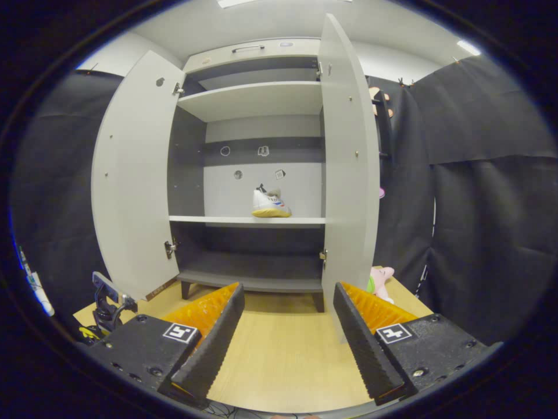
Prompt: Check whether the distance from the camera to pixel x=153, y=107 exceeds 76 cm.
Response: No.

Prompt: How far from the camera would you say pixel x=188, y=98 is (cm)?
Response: 46.0 cm.

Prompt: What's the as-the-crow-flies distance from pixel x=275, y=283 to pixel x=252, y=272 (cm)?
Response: 9.9 cm.

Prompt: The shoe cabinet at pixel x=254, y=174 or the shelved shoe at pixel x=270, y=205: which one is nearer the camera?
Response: The shelved shoe.

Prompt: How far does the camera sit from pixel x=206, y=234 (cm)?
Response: 74.8 cm.

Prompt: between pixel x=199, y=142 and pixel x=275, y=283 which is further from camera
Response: Pixel x=199, y=142.

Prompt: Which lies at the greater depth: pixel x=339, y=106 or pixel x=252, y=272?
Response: Pixel x=252, y=272.

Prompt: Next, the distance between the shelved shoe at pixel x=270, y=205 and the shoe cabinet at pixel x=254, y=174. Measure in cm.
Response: 31.1 cm.

